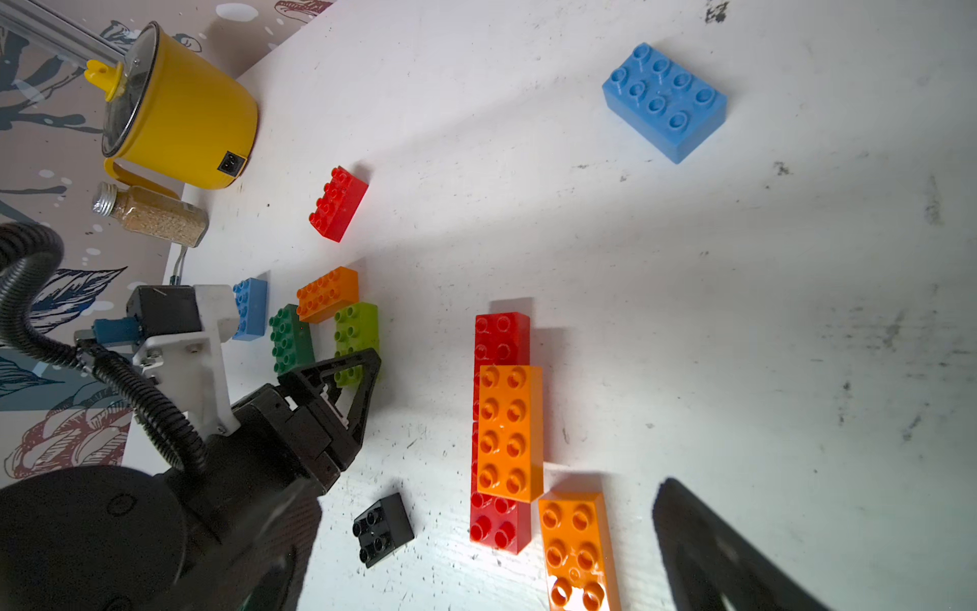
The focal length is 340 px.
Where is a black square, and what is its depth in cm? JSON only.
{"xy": [382, 529], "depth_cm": 23.9}
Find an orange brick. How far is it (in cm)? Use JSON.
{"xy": [511, 431], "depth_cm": 18.4}
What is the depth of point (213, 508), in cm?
17.2
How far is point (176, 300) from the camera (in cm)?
20.0
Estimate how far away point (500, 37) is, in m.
0.292
